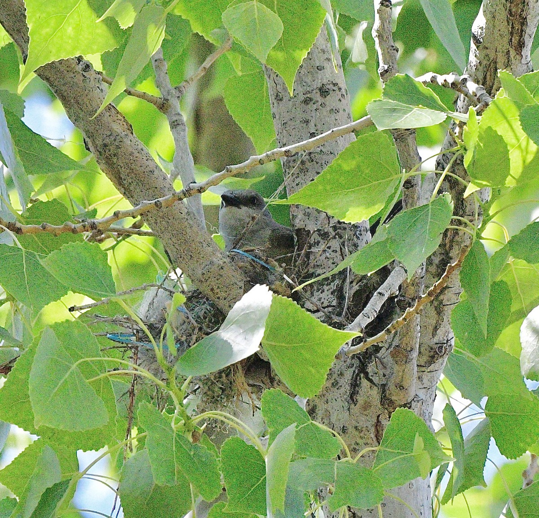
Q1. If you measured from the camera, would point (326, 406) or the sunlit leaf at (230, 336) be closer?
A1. sunlit leaf at (230, 336)

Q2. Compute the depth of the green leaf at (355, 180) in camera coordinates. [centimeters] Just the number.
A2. 68.0

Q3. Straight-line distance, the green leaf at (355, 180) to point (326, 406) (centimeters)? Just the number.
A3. 28.3

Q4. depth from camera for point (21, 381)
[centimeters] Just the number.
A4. 68.8

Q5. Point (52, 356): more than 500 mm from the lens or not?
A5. yep

